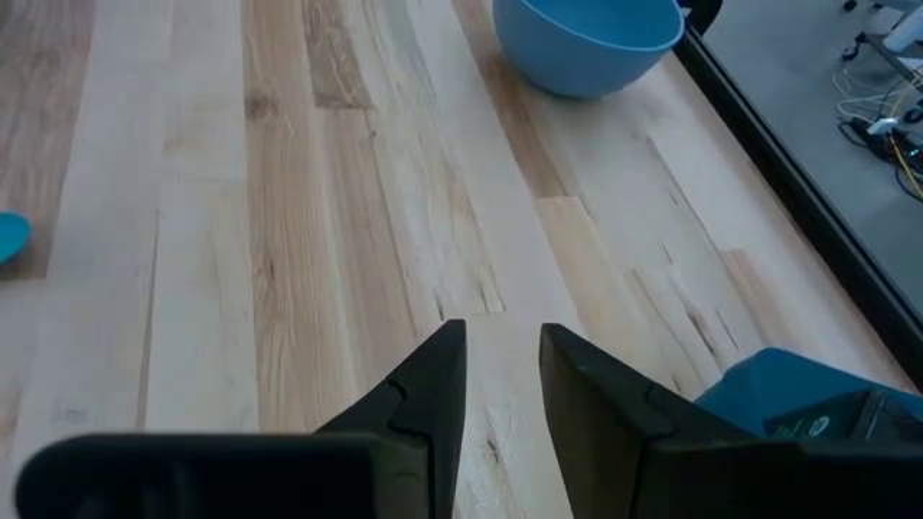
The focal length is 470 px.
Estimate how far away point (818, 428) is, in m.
0.20
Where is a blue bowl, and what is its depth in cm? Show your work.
Location: (581, 45)
Endpoints: (504, 49), (668, 49)
Size in the image = 668 - 504 = 164 px
Actual size ≈ 11.7 cm
Distance = focal length · actual size / size in the image = 470 · 11.7 / 164 = 33.5 cm
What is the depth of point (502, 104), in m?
0.37
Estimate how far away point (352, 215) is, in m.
0.28
